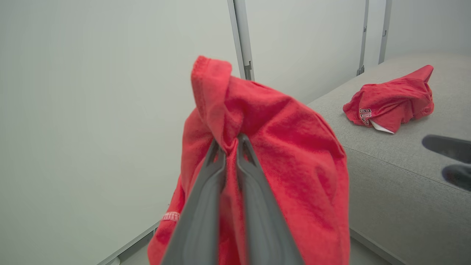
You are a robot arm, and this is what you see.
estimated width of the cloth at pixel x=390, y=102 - 105 millimetres
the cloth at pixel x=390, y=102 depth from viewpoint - 388 millimetres
